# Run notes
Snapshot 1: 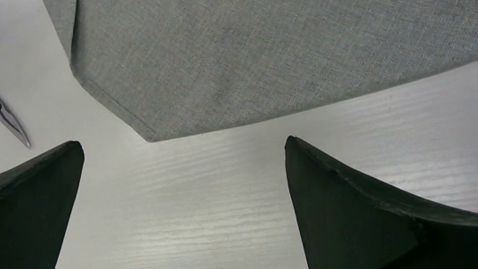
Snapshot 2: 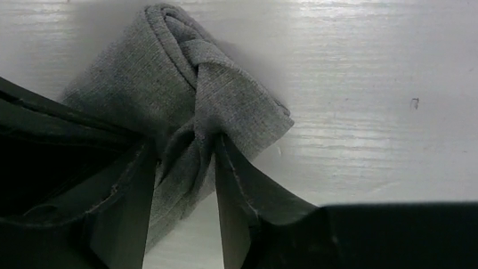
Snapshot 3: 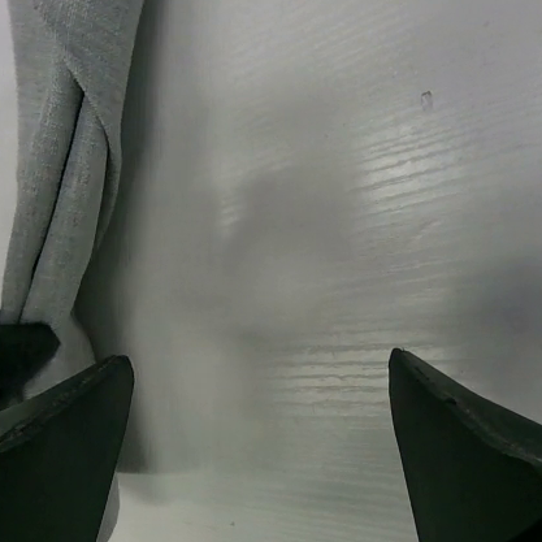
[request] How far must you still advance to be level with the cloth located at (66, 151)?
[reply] approx. 93 mm
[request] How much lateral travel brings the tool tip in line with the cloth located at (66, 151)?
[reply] 77 mm to the left
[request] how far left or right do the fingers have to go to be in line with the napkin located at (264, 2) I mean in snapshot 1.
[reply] 54 mm to the right
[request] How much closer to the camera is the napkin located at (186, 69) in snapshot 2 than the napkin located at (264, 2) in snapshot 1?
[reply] 116 mm
